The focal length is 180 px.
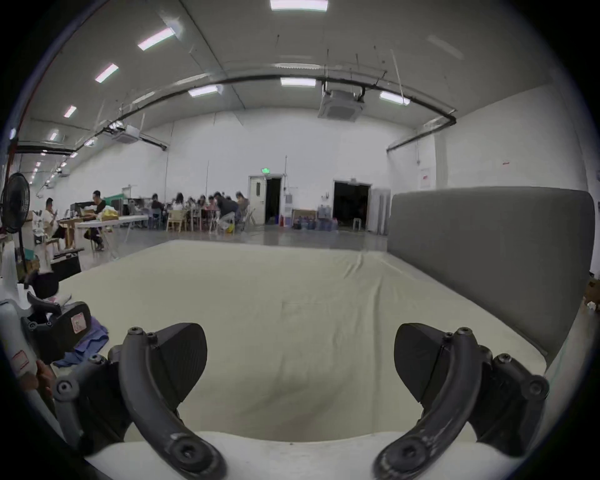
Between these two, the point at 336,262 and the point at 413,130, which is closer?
the point at 336,262

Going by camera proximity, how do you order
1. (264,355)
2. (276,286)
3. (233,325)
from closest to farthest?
(264,355), (233,325), (276,286)

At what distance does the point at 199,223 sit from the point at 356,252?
5.20m

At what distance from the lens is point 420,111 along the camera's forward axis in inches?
189.72

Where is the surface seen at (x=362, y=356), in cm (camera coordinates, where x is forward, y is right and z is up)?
(34.3, 14.6, -27.3)

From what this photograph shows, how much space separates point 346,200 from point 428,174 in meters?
4.05

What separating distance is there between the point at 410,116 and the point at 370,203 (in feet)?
14.62

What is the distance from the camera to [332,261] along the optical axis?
1108 millimetres

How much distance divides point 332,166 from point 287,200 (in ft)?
7.69

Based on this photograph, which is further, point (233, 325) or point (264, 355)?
point (233, 325)

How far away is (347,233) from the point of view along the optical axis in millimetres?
6313

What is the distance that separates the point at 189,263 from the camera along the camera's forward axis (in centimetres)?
89.6

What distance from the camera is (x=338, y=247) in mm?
4162

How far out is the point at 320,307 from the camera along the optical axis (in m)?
0.57

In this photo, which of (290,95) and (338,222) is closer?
(290,95)

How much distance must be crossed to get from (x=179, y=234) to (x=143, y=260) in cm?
426.4

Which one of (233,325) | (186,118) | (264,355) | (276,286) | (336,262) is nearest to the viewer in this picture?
(264,355)

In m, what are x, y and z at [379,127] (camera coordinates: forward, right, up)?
(6.515, 3.605, 5.118)

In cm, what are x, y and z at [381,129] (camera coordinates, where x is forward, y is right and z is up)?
(653.0, 369.3, 503.7)

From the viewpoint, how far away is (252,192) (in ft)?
23.25

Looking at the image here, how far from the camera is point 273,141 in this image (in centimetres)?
663.6

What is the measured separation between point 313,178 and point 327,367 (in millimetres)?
7223

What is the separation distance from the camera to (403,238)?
3.781 feet
